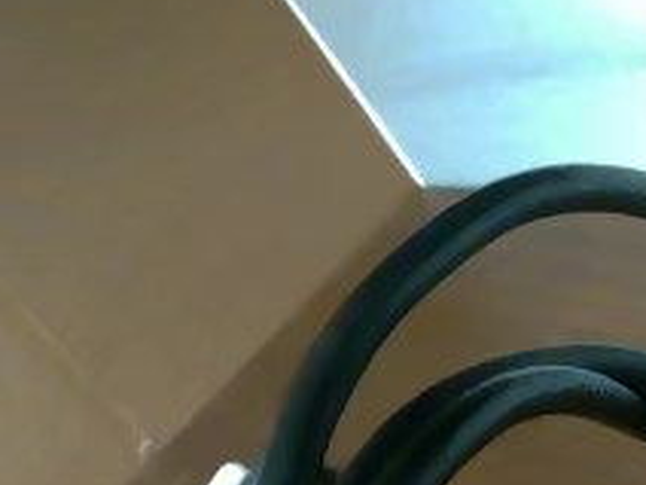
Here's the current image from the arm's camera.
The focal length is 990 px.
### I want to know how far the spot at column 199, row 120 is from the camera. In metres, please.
1.001 m

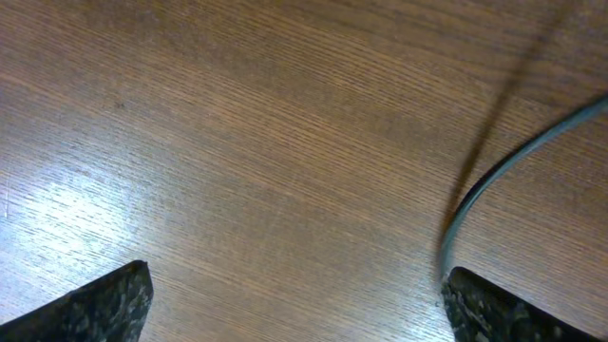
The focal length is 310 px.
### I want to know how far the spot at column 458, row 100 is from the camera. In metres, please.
0.177 m

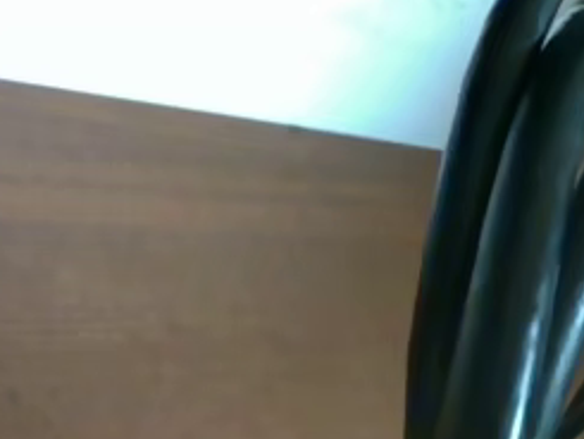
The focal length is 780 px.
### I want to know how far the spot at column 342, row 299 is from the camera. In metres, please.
0.669 m

